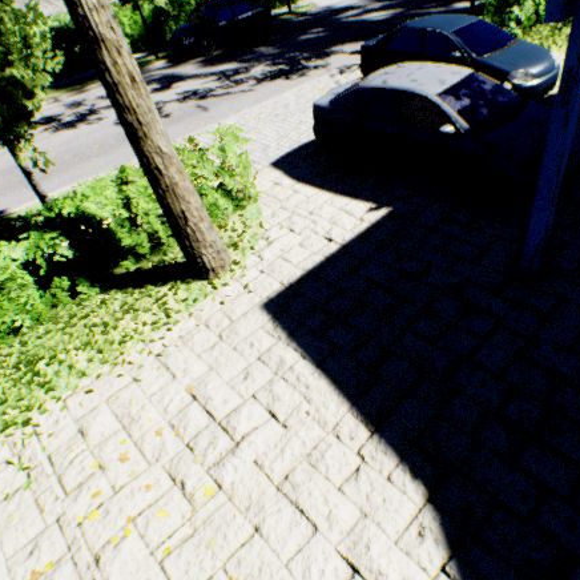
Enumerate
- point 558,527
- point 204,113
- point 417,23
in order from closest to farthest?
point 558,527, point 417,23, point 204,113

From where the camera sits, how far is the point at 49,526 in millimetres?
4302

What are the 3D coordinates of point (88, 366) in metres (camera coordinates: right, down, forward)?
(-2.60, 0.99, 5.79)

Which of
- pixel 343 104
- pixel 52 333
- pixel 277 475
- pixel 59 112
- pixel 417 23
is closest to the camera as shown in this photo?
pixel 277 475

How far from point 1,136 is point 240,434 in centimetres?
648

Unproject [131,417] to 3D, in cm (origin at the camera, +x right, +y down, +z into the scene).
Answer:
(-180, 145, 506)

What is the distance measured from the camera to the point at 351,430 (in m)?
4.35

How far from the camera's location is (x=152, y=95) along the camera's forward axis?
50.5 ft

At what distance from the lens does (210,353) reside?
18.2 ft

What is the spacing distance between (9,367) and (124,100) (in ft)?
12.5

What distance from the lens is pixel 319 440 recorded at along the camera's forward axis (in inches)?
171

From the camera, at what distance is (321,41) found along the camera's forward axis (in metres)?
17.2

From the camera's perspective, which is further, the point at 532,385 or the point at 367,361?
the point at 367,361

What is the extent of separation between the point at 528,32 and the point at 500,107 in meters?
9.75

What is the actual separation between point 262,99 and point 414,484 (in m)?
12.0

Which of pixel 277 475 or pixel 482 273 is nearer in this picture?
pixel 277 475

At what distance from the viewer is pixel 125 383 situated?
17.9ft

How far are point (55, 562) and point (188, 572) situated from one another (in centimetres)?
128

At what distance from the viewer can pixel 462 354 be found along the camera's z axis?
4.74m

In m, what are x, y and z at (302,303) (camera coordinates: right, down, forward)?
(0.20, 0.19, 5.89)

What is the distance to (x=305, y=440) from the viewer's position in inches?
172

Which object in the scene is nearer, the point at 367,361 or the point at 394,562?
the point at 394,562

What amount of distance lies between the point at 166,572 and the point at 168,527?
368mm
